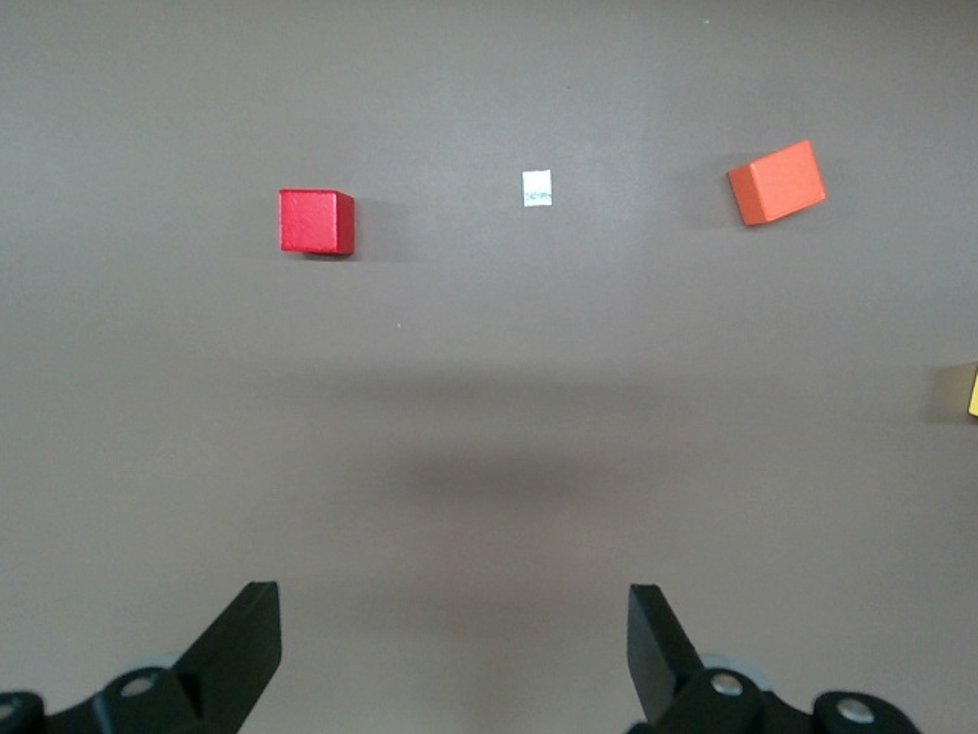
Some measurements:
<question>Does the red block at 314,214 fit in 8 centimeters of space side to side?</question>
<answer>yep</answer>
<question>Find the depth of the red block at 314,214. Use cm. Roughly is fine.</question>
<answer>48 centimeters</answer>
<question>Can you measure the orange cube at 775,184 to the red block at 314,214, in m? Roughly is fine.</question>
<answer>0.37 meters</answer>
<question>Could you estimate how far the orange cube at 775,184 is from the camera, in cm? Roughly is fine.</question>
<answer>46 centimeters</answer>
